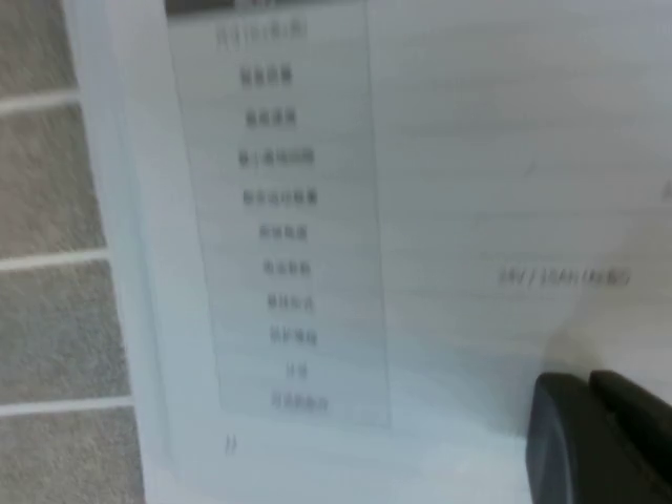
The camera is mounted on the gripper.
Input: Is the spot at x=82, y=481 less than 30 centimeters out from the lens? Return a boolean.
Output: True
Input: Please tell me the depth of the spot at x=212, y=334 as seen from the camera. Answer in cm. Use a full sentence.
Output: Relative to the camera, the spot at x=212, y=334 sits at a depth of 18 centimeters.
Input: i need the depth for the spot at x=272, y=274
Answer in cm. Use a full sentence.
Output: Relative to the camera, the spot at x=272, y=274 sits at a depth of 18 centimeters.
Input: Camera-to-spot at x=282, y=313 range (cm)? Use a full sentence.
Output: From where the picture was taken, the spot at x=282, y=313 is about 18 centimeters away.
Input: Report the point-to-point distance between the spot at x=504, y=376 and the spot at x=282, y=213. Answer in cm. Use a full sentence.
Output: The straight-line distance between the spot at x=504, y=376 and the spot at x=282, y=213 is 7 centimeters.
